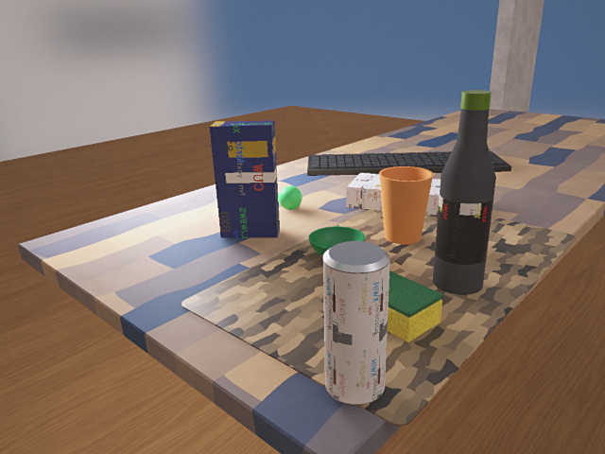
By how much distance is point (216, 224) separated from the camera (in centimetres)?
82.6

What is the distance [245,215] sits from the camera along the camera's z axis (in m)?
0.755

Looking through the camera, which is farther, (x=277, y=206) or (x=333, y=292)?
(x=277, y=206)

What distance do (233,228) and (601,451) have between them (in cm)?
117.1

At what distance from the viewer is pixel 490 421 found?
1.386 meters

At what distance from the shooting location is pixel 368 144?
1.331 metres

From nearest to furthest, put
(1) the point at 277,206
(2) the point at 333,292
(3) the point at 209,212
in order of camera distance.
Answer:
(2) the point at 333,292 → (1) the point at 277,206 → (3) the point at 209,212

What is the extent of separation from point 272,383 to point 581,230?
0.585m

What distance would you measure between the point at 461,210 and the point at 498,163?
575 mm

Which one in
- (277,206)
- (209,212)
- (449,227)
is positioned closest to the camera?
(449,227)

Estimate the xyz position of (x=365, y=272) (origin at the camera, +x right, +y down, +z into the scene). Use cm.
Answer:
(4.7, 3.4, 37.2)

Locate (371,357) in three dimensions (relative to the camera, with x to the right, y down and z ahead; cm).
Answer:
(5.7, 10.7, 40.4)

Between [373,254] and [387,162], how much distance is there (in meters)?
0.733

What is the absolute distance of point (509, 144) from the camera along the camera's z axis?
1.283m

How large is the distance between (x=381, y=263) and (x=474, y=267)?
0.791ft

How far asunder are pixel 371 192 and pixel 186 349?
455 millimetres

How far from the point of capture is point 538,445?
130.5 centimetres

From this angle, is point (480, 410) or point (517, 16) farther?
point (517, 16)

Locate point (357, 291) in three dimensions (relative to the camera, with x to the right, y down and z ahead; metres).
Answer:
(0.042, 0.049, 0.378)

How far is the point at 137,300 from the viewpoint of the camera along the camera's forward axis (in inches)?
23.78

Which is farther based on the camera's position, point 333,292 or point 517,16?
point 517,16

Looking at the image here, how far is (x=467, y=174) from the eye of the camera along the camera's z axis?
1.763 ft

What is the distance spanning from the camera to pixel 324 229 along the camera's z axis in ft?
2.373
